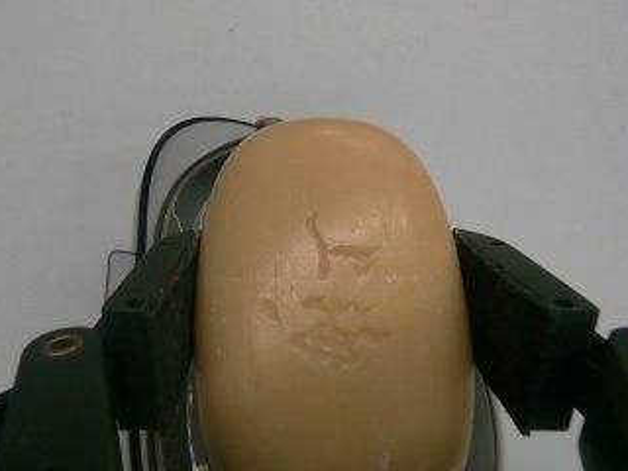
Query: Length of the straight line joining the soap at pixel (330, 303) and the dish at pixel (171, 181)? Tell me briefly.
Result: Roughly 6.6 centimetres in a straight line.
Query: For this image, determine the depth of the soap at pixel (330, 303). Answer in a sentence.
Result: The depth is 7.7 centimetres.
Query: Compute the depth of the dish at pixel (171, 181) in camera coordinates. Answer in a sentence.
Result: That's 11.8 centimetres.
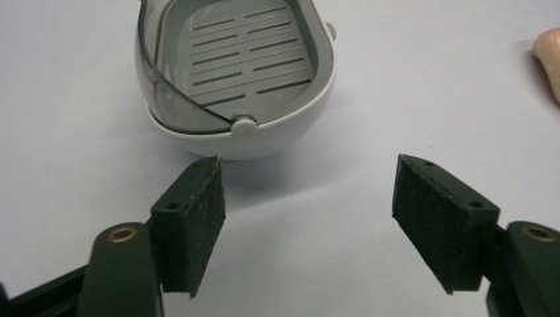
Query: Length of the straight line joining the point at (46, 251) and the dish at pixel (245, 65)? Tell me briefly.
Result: Roughly 12.0 centimetres in a straight line.
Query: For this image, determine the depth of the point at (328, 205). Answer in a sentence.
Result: The depth is 14.2 centimetres.
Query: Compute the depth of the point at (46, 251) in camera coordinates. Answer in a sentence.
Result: That's 11.7 centimetres.
